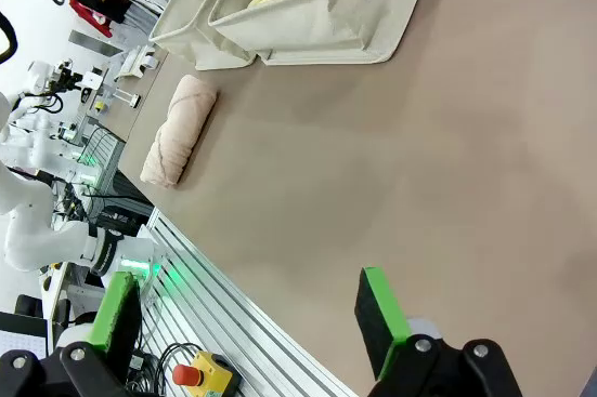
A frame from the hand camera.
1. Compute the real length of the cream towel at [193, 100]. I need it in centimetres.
about 20.7 centimetres
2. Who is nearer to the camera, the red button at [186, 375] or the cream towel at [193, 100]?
the red button
